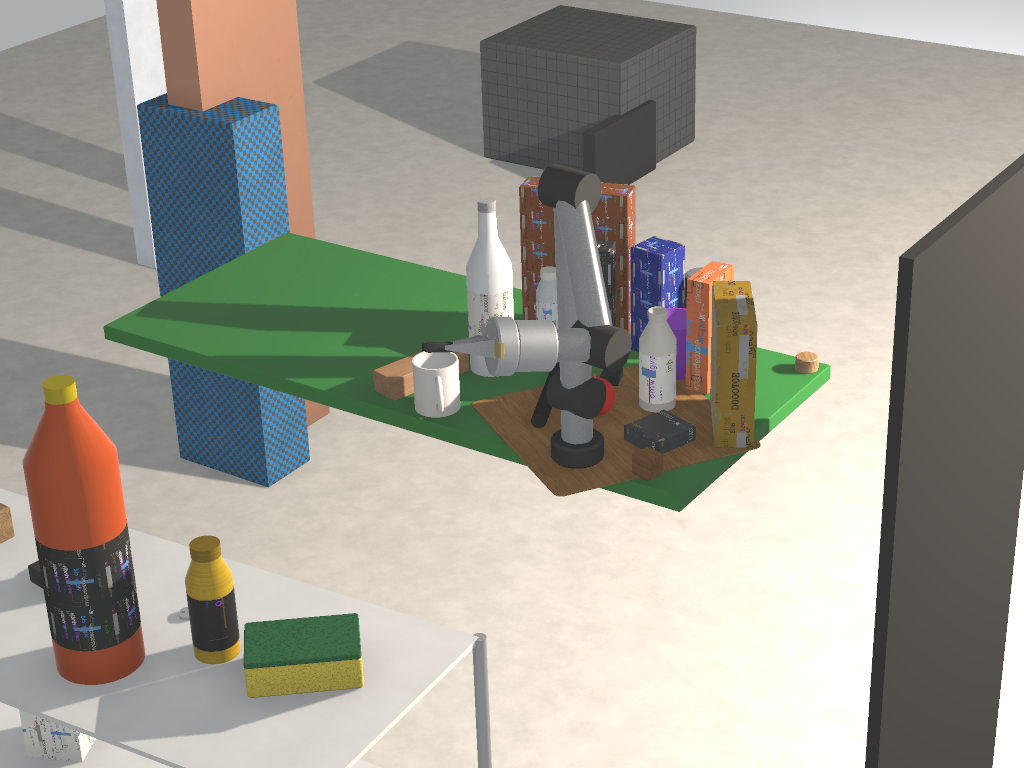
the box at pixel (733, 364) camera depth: 2.86 metres
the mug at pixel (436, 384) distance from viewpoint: 3.00 metres
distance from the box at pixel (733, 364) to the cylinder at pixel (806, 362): 0.32 metres
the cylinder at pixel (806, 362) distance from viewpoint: 3.14 metres
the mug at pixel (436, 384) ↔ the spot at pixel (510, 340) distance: 0.45 metres
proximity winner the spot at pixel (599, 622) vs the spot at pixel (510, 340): the spot at pixel (510, 340)
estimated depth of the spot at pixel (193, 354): 3.30 metres
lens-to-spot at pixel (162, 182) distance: 4.17 metres
